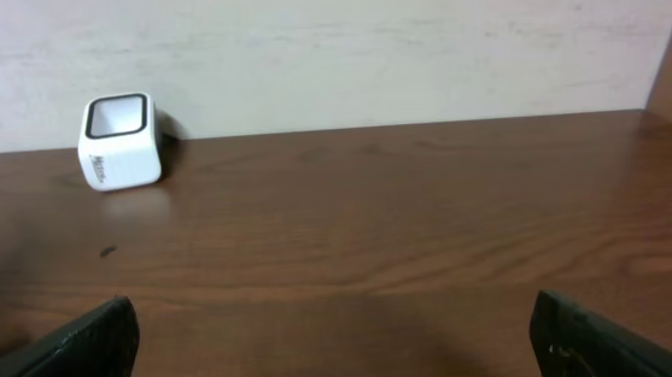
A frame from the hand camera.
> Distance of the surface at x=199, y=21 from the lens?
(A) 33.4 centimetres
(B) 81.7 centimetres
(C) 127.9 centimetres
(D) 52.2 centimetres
(D) 52.2 centimetres
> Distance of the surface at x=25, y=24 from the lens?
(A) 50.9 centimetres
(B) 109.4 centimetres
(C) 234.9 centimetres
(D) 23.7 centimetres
(A) 50.9 centimetres
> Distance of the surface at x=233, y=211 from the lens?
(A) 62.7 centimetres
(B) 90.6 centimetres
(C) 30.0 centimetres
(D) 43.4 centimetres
(D) 43.4 centimetres
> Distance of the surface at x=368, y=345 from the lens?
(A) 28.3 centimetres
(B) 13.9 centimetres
(A) 28.3 centimetres
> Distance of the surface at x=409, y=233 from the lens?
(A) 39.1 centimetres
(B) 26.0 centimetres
(A) 39.1 centimetres
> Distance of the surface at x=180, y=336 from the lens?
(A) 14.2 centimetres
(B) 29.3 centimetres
(B) 29.3 centimetres
